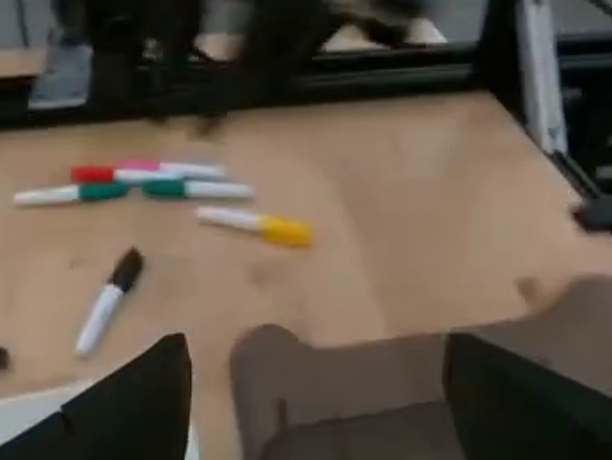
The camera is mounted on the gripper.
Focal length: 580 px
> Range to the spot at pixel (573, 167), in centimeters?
Around 49.0 cm
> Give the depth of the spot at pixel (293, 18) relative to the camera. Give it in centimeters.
Around 25.7 cm
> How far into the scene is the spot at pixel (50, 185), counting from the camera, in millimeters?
Around 454 mm
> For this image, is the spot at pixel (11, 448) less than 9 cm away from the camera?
Yes
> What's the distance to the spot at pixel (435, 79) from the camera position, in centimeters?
Around 57.2 cm
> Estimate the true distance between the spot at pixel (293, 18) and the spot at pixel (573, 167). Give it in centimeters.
Around 32.6 cm
